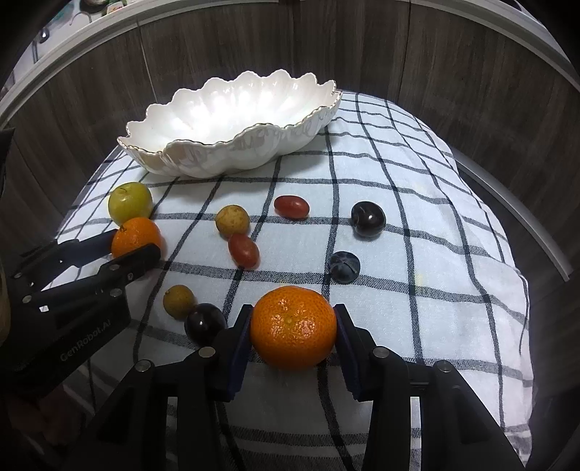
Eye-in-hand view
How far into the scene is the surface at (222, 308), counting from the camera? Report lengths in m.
About 0.140 m.
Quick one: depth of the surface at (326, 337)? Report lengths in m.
About 0.094 m.
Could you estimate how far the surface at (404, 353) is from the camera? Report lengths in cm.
About 11.5 cm.
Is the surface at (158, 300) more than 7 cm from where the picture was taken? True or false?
True.
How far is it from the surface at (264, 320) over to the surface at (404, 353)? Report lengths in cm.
About 8.9 cm.
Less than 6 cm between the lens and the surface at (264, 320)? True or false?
False.
